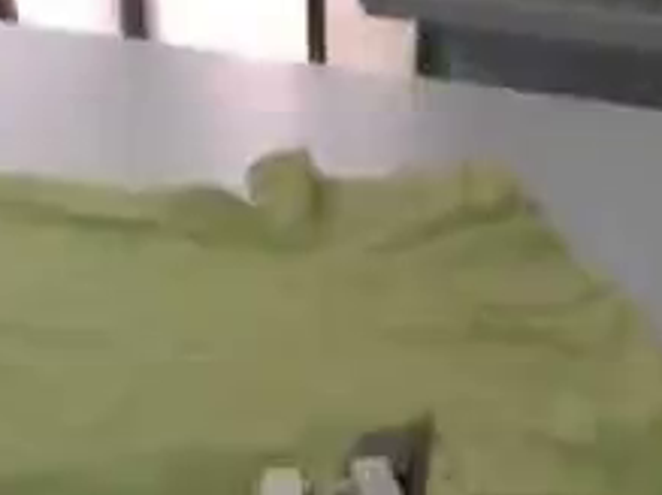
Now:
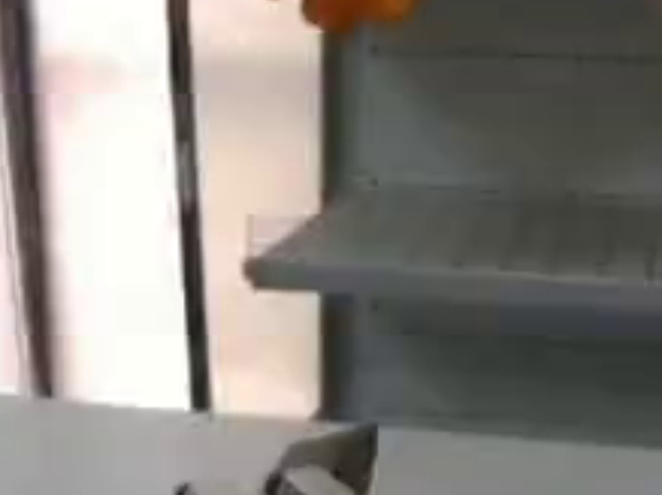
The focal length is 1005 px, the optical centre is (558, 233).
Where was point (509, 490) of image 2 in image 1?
[646, 140]
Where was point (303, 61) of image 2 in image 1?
out of view
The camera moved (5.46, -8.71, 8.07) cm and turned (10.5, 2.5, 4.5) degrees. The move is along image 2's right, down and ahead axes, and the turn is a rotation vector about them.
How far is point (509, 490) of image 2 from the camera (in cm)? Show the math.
Same point in image 1: (646, 140)
Lens distortion: small
With the camera's turn undone = (646, 140) rotated by (-10.5, -2.5, -4.5) degrees = (602, 320)
Disparity in y = 320 - 490 = -170 px
Pixels from centre = 320 - 233 = 87 px
Depth = (focal length * move down - pixels from centre * move ahead) / disparity = (1005 * (-8.71) - 87 * 8.07) / (-170) = (-8753.55 - 702.09) / (-170) = -9455.64 / (-170) = 55.6 cm
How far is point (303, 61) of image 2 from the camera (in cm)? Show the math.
Same point in image 1: out of view, so can't triangulate
Estimated depth: about 173.7 cm
